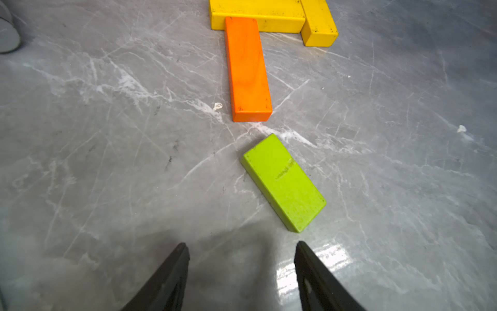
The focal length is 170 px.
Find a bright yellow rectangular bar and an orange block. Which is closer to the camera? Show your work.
Bright yellow rectangular bar: at (280, 16), depth ≈ 16.2 cm
Orange block: at (251, 97), depth ≈ 13.0 cm
Compare the depths: 13.0 < 16.2
Closer to the camera: orange block
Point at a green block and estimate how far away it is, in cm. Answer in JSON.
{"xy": [294, 197], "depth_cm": 11.4}
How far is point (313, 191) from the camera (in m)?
0.12
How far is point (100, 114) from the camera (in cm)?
12.1
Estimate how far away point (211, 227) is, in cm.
11.2
